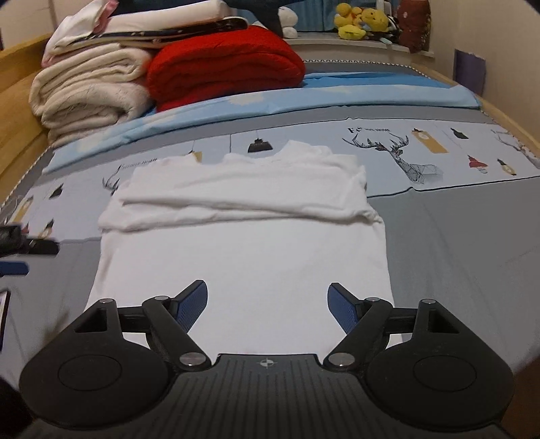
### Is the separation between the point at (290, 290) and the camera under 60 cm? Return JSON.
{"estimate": true}

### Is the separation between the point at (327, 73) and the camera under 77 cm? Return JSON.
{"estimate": false}

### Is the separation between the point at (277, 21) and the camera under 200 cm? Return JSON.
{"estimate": true}

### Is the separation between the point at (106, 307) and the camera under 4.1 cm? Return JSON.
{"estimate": false}

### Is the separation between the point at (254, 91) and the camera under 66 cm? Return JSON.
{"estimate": false}

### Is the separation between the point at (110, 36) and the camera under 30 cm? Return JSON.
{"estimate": false}

